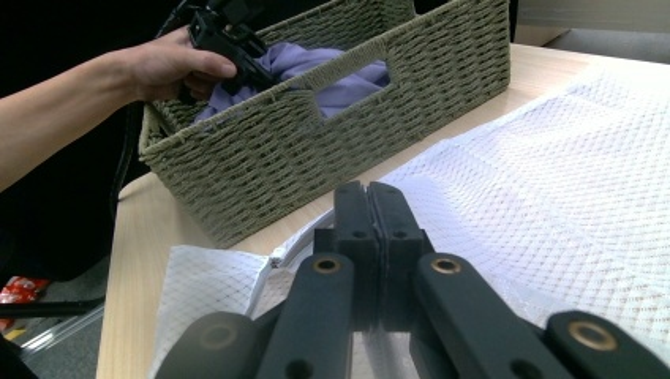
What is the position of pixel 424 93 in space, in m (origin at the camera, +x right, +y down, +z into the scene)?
(0.092, -0.097, 0.351)

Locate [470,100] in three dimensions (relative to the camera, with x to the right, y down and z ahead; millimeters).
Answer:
(150, -98, 380)

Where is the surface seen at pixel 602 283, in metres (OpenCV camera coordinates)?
(0.160, 0.056, 0.203)

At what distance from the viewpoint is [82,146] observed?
1.01m

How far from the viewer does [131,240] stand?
1.325ft

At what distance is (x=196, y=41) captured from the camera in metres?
0.35

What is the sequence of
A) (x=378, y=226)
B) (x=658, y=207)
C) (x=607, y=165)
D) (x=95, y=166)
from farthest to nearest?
1. (x=95, y=166)
2. (x=607, y=165)
3. (x=658, y=207)
4. (x=378, y=226)

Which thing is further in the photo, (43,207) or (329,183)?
(43,207)

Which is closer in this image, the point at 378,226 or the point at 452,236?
the point at 378,226

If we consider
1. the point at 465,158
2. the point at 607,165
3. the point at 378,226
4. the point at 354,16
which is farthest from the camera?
the point at 354,16

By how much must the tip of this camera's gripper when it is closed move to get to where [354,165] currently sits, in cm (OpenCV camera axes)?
(1.2, -3.1, 24.2)

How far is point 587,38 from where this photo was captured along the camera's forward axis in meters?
1.50

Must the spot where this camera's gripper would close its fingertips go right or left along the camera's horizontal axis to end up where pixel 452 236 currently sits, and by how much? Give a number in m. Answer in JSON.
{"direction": "right", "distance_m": 0.082}

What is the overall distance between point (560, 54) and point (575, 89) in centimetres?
9.2

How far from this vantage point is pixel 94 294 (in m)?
1.43

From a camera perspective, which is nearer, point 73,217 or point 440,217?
point 440,217

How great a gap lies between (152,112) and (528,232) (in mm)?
387

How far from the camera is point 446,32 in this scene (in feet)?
1.09

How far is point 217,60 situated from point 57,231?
111.4 centimetres

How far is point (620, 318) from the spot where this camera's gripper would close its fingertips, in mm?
177

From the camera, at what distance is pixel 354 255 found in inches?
3.15

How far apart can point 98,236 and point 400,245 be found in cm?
137.5

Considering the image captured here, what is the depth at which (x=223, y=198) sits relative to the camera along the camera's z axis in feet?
1.03

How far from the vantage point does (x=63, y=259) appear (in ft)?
3.81

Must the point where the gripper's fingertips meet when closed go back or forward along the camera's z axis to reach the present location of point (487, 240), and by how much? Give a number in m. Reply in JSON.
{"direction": "forward", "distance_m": 0.138}

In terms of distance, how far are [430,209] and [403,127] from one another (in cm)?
10.6

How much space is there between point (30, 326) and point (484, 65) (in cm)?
190.1
